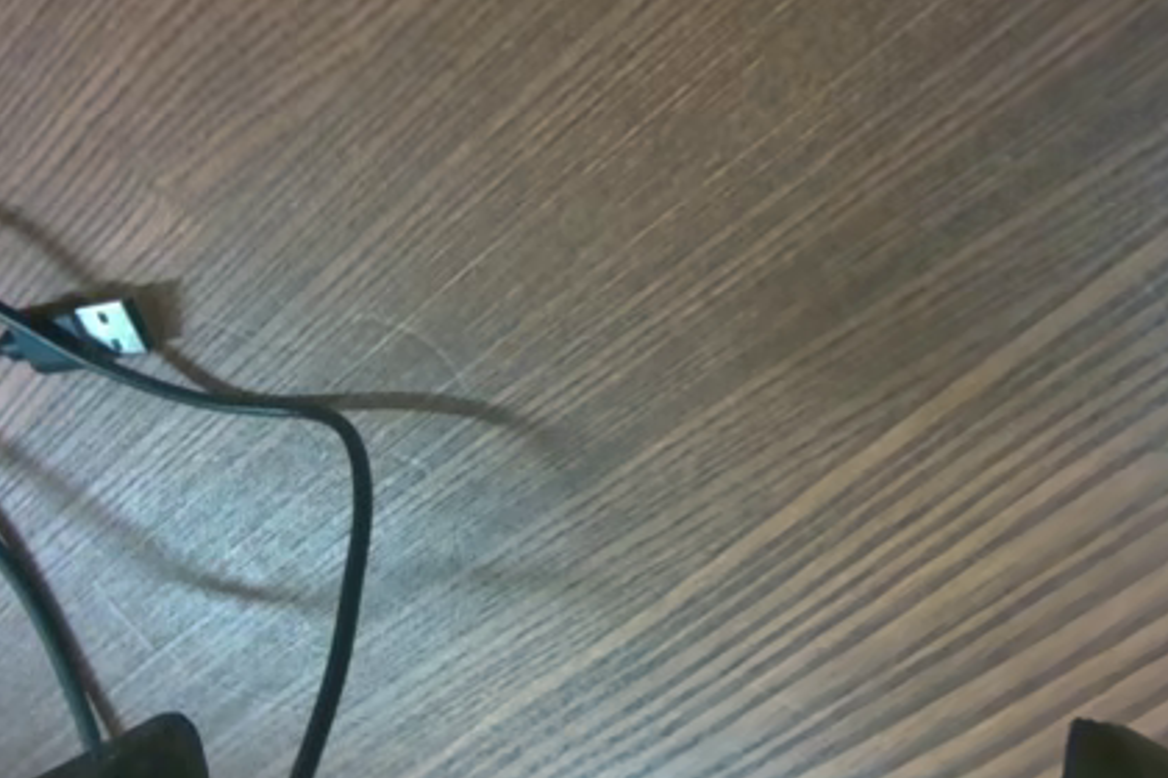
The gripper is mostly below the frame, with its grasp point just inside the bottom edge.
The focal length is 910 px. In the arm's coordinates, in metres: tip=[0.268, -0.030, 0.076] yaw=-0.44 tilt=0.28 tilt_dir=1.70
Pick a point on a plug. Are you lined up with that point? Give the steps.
Plug: at (101, 326)
Where the gripper would land: (712, 524)
Gap right in the picture ~ -0.132 m
Gap up in the picture ~ 0.036 m
Picture right, in the arm's axes = (cos(yaw), sin(yaw)) = (cos(-0.44), sin(-0.44)) = (0.905, -0.426)
Picture up, in the arm's axes = (-sin(yaw), cos(yaw)) = (0.426, 0.905)
Move = gap right * picture right + gap up * picture up = -0.132 * (0.905, -0.426) + 0.036 * (0.426, 0.905) = (-0.104, 0.089) m
Target = tip + move = (0.268, -0.030) + (-0.104, 0.089) = (0.164, 0.059) m
Length of the move = sqrt((-0.104)**2 + 0.089**2) = 0.137 m
Lined up (within 0.02 m)? 0.137 >= 0.02, so no
